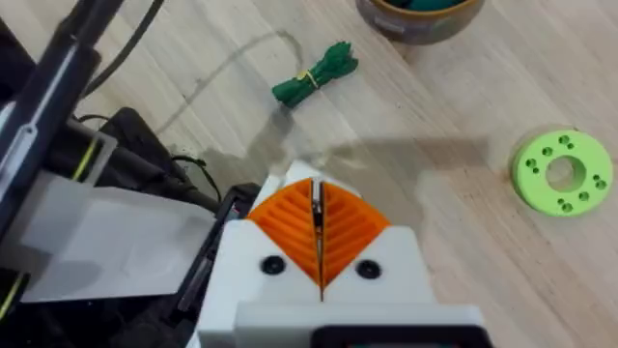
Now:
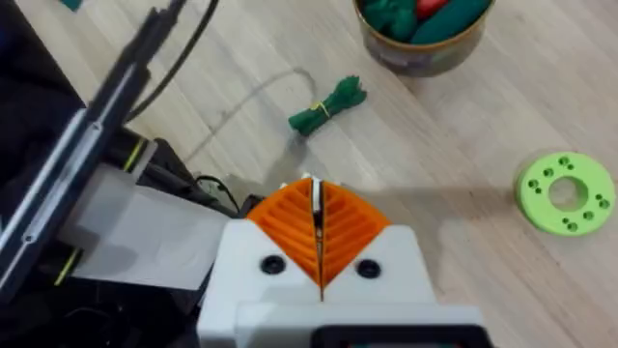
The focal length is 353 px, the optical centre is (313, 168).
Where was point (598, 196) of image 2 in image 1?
[595, 177]
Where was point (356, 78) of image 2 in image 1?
[347, 45]
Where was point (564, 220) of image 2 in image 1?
[559, 201]
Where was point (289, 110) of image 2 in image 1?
[272, 79]
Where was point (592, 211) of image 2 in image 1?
[588, 192]
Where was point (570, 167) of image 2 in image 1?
[569, 146]
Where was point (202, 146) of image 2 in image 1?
[175, 117]
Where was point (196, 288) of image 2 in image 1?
[174, 292]
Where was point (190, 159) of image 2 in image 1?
[163, 130]
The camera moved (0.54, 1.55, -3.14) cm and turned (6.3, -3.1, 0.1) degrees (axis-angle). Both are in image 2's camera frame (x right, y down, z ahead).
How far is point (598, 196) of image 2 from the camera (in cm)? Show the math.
Match in image 1: (595, 177)
Lens distortion: small
Corrected for the turn = (595, 177) rotated by (-6.3, 3.1, -0.1) degrees = (631, 217)
Parallax in x = 631 - 598 = 33 px
Pixels from centre = 631 - 313 = 318 px
Depth = (focal length * move right - pixels from centre * move ahead) / parallax = (353 * 0.54 - 318 * (-3.14)) / 33 = (190.62 - (-998.52)) / 33 = 1189.14 / 33 = 36.0 cm
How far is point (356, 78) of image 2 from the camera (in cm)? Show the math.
Match in image 1: (347, 45)
Lens distortion: small
Corrected for the turn = (347, 45) rotated by (-6.3, 3.1, -0.1) degrees = (365, 86)
Parallax in x = 365 - 356 = 9 px, too small to triangulate
Depth by eye ≈ 41.3 cm
